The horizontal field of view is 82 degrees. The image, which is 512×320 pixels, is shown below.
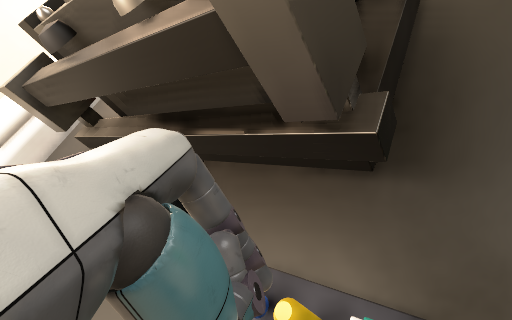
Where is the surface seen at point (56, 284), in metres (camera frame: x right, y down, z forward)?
(-0.043, 0.027, 0.063)

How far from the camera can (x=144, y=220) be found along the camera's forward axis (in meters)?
0.090

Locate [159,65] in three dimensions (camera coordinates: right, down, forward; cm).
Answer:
(-11.3, -11.1, 34.7)

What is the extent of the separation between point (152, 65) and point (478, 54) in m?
0.441

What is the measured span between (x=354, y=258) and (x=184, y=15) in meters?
0.309

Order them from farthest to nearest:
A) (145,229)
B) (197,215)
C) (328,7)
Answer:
(328,7) → (197,215) → (145,229)

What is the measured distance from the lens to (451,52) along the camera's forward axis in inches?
17.31

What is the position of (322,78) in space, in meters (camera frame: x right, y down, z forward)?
(0.053, -0.066, 0.237)

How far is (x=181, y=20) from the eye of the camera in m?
0.280

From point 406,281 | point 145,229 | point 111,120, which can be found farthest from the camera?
point 111,120

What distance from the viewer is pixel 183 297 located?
0.304 feet

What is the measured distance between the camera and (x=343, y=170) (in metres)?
0.405

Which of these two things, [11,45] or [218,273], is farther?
[11,45]

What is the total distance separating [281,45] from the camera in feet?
0.737

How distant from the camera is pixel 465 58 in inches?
16.53

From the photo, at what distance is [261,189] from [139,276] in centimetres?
37.4

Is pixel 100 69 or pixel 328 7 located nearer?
pixel 328 7

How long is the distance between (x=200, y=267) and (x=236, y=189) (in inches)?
15.41

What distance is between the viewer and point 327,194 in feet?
1.294

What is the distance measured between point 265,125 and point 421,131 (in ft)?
0.664

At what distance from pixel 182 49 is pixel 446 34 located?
42.0 cm

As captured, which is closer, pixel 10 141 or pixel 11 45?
pixel 10 141

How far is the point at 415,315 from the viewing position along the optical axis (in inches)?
10.55
